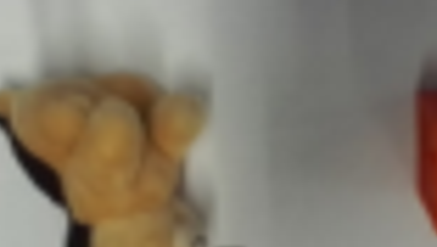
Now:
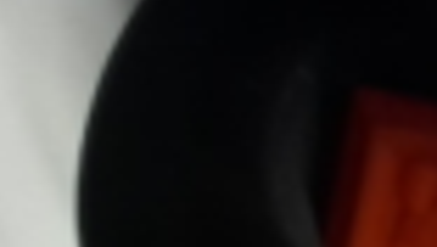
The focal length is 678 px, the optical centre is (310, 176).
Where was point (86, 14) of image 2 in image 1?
out of view
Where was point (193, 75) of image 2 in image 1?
out of view
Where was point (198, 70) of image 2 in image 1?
out of view
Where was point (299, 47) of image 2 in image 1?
out of view
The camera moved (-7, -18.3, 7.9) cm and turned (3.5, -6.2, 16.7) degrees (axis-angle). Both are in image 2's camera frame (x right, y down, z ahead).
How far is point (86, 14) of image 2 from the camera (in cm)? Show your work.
In image 1: out of view, so can't triangulate
Estimated depth ≈ 20.6 cm
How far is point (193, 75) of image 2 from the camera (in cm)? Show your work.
In image 1: out of view, so can't triangulate
Estimated depth ≈ 18.1 cm
